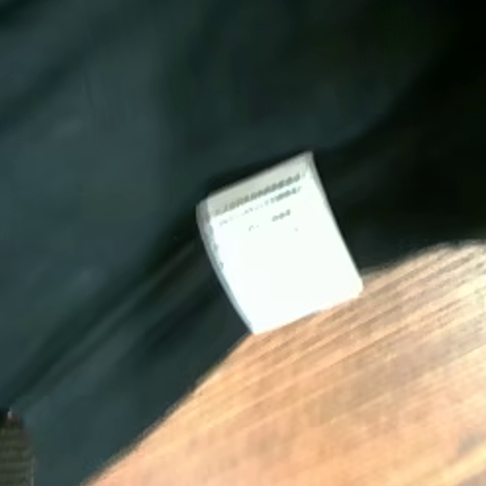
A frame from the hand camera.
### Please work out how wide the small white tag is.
1.6 in

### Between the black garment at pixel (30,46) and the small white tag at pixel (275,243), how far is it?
3.8 in

